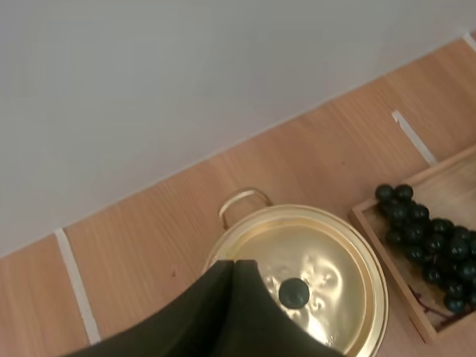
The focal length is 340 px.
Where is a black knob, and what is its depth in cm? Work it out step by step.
Pixel: (293, 292)
Opposite edges: (278, 293), (310, 293)
Apparent span = 310 − 278 = 32 px
Real span ≈ 2.8 cm
Depth = focal length × real span ÷ apparent span = 340 × 2.8 ÷ 32 = 29.7 cm
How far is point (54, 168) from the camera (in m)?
0.313
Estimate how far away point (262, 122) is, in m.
0.427
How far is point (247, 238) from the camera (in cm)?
32.6
